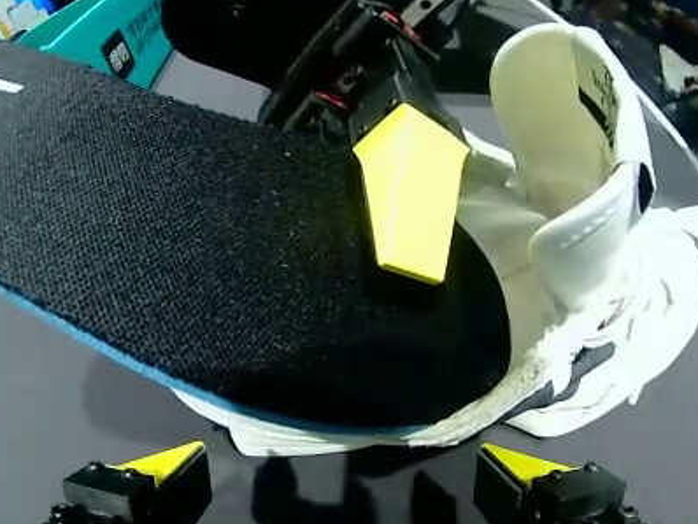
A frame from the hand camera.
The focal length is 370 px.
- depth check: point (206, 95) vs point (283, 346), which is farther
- It's point (206, 95).
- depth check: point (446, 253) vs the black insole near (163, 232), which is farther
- It's point (446, 253).
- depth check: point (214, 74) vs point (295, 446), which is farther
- It's point (214, 74).
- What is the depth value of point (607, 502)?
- Somewhere near 5.5 cm.
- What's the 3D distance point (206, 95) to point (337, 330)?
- About 36.0 cm apart.
